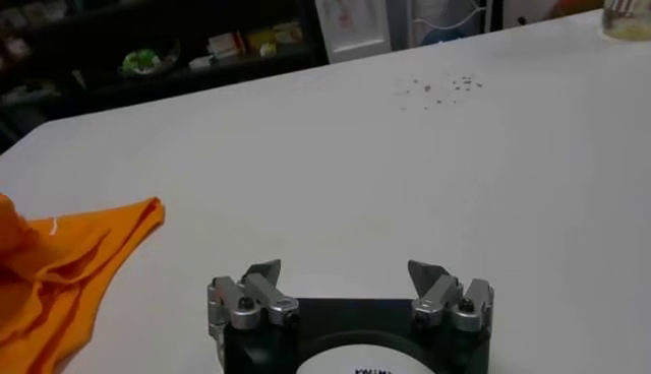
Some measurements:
- Is the point at x=558, y=288 less than 0.2 meters out from the lens? Reply YES or NO.
- NO
- How far does the point at x=558, y=288 sit from the point at x=479, y=95? Report lengths in m. Roughly is fine.
- 0.28 meters
- Need to know how much deeper the point at x=282, y=23 is than the point at x=512, y=238. Report lengths in m. Roughly is fine.
- 1.48 meters
